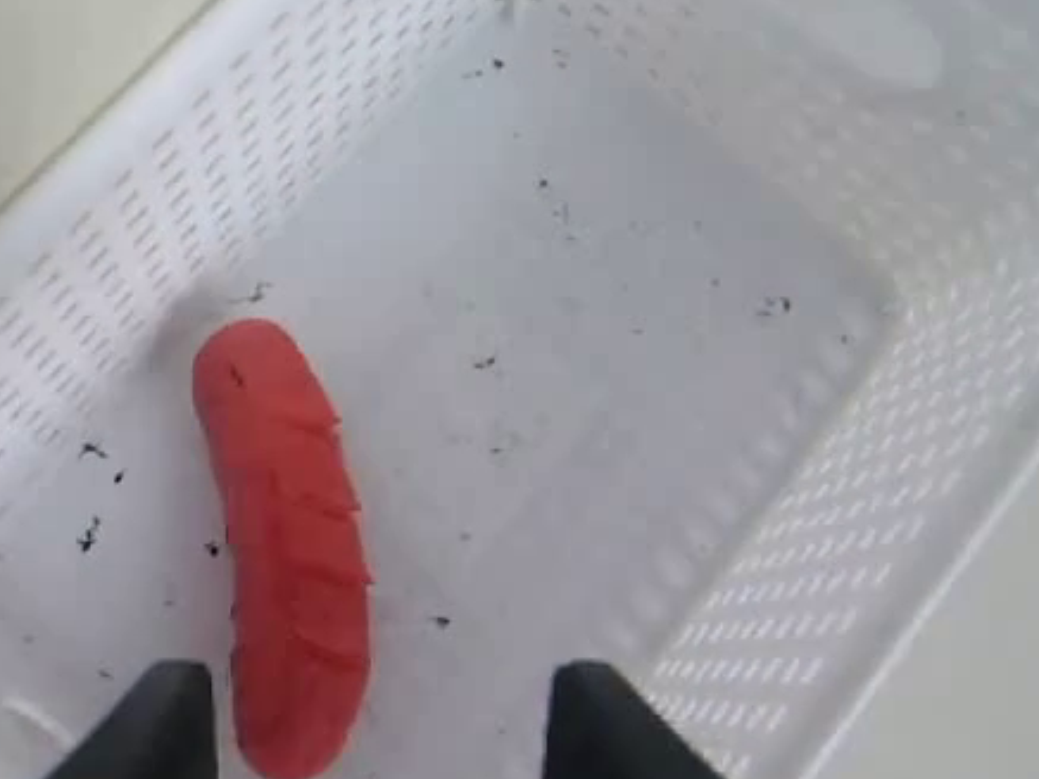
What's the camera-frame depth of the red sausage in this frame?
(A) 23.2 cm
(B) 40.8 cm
A
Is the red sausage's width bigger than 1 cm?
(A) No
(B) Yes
B
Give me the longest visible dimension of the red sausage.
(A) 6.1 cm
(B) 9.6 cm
B
